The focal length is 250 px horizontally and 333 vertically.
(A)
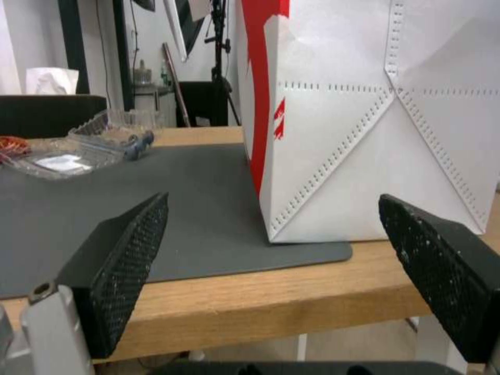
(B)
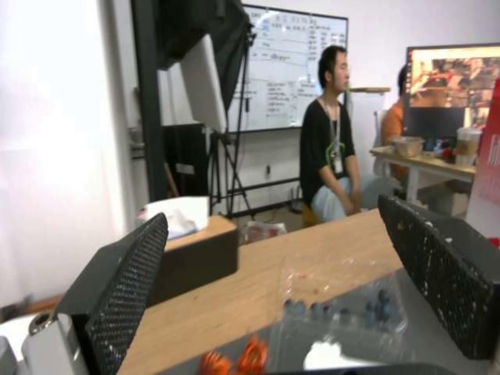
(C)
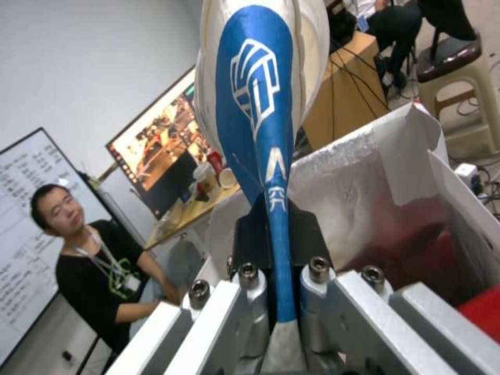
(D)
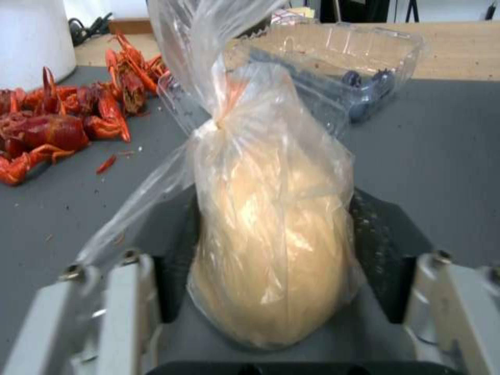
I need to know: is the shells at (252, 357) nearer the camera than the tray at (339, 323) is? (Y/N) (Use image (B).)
Y
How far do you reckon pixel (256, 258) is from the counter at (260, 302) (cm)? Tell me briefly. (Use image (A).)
About 3.9 centimeters, straight-line.
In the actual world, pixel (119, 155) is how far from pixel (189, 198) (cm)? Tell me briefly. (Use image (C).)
46.9 centimeters or so.
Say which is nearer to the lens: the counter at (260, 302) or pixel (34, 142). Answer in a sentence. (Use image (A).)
The counter at (260, 302) is nearer the lens.
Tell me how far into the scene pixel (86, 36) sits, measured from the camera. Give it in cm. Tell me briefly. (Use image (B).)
About 43.5 centimeters from the camera.
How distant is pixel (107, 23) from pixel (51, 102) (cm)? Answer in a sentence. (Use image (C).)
I'd say 138.3 centimeters.
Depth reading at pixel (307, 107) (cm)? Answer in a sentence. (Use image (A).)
That's 17.4 centimeters.
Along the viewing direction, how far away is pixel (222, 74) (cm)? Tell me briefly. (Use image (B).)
109.6 centimeters or so.
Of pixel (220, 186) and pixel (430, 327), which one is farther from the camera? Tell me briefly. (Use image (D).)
Farther: pixel (220, 186)
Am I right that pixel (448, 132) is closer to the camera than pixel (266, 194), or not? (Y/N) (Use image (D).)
N
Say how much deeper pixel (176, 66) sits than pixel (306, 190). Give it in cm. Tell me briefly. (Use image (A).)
Around 252.0 centimeters deeper.
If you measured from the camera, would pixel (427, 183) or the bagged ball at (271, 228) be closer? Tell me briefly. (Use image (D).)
the bagged ball at (271, 228)
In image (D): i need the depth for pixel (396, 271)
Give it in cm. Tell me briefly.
Estimated at 8.5 centimeters.
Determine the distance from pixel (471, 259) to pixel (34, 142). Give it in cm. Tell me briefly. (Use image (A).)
Just about 77.1 centimeters.
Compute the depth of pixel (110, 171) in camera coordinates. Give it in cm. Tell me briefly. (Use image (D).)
Close to 21.7 centimeters.
